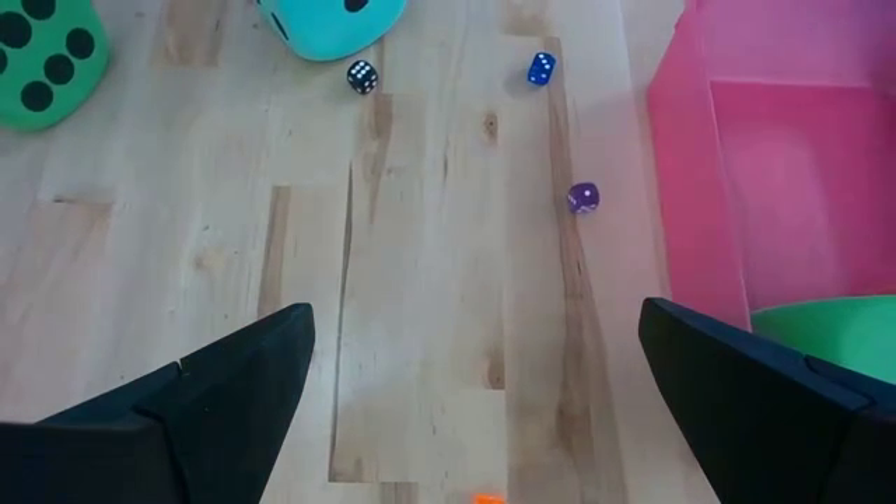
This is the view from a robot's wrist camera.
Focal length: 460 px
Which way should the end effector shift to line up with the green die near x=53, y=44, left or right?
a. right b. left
b. left
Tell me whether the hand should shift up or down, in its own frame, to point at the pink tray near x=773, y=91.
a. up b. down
a. up
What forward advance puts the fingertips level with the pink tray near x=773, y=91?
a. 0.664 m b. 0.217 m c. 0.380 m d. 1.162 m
b. 0.217 m
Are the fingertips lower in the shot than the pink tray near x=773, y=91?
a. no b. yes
b. yes
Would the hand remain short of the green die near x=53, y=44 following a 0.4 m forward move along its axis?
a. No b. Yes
a. No
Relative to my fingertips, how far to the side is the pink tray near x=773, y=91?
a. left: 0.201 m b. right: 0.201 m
b. right: 0.201 m
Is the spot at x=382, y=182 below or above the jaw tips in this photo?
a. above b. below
a. above
